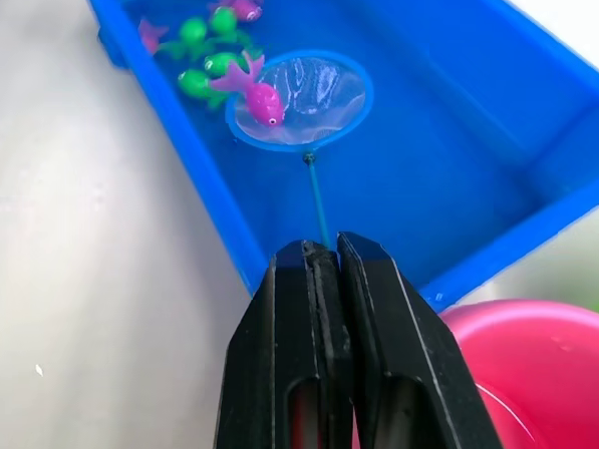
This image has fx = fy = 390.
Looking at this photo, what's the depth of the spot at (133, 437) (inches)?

Its depth is about 7.0 inches.

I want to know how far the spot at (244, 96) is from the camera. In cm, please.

Depth: 20.3 centimeters.

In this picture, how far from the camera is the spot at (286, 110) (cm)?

The camera is 19.6 centimeters from the spot at (286, 110).

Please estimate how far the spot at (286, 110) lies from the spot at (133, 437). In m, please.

Straight line: 0.168 meters.

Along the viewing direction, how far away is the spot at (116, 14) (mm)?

206 millimeters from the camera.

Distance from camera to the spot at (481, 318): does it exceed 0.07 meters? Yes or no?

yes

